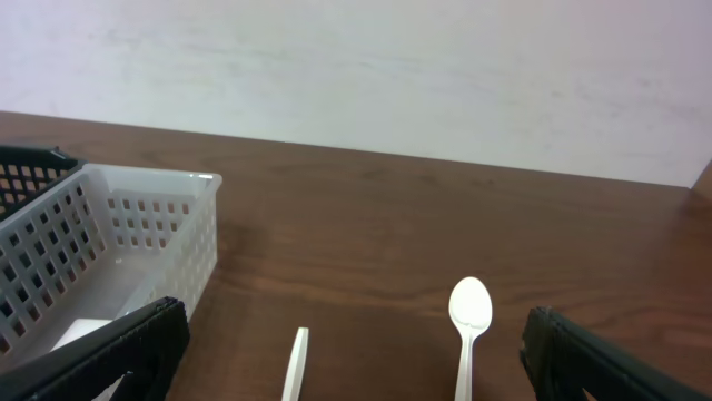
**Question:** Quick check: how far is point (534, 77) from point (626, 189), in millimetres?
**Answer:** 241mm

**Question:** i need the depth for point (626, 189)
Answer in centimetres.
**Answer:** 57.6cm

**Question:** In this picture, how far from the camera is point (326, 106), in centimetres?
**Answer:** 58.4cm

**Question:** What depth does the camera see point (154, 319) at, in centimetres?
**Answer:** 8.5cm

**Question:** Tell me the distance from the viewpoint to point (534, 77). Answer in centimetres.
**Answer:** 53.7cm

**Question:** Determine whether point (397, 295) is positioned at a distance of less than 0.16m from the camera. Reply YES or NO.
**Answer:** NO

